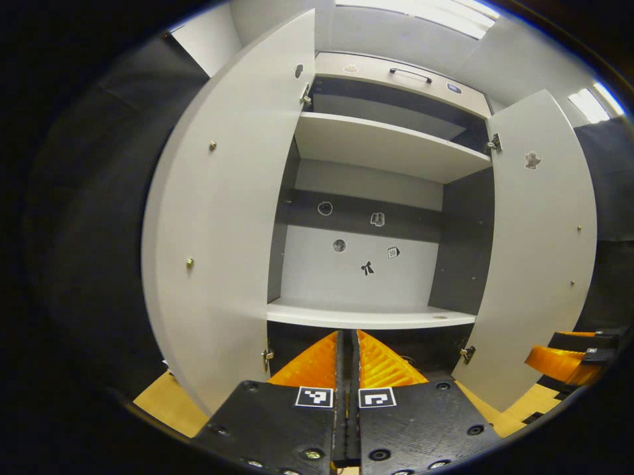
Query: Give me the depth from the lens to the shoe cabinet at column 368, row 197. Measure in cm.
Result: About 59.3 centimetres.
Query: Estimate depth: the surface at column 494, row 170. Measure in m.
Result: About 0.326 metres.
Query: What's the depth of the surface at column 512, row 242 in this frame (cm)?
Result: About 28.1 centimetres.
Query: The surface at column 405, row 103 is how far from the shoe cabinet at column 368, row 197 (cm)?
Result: ~32.5 centimetres
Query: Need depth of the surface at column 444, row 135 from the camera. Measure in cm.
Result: Maybe 48.5 centimetres.
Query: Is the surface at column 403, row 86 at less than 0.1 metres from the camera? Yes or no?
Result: no
